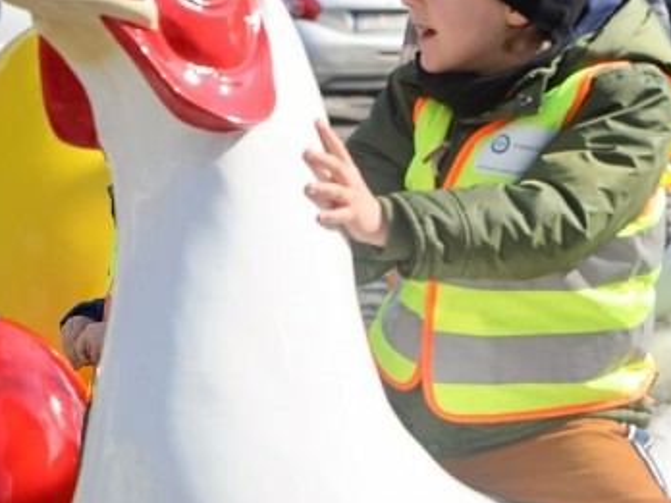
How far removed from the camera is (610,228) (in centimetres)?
292

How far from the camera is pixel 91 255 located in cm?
542

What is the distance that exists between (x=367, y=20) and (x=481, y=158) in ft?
51.7

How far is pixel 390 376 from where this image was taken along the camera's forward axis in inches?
121

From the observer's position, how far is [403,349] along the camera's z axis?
3.06m

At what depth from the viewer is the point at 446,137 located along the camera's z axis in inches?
123

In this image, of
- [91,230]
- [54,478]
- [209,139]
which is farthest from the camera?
[91,230]

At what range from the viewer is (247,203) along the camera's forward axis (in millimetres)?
2656

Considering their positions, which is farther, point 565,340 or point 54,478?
point 54,478

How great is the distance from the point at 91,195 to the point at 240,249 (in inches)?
112

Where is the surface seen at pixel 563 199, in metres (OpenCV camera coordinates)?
(0.27, -0.06, 2.86)

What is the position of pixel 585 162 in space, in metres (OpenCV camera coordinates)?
(0.30, -0.11, 2.91)

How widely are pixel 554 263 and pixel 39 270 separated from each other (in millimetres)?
2693

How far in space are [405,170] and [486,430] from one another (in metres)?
0.43

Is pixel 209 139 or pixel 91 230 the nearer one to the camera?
pixel 209 139

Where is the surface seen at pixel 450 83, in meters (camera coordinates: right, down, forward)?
(0.15, -0.21, 3.09)

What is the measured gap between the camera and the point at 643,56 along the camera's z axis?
121 inches

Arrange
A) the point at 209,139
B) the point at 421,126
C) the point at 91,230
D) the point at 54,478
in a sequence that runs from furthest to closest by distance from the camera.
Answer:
the point at 91,230
the point at 54,478
the point at 421,126
the point at 209,139

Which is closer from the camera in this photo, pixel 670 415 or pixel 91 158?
pixel 670 415

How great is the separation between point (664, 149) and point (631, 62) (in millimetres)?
138

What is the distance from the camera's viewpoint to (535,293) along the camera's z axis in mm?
2959

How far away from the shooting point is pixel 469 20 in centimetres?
306

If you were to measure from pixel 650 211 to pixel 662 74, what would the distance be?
0.18m
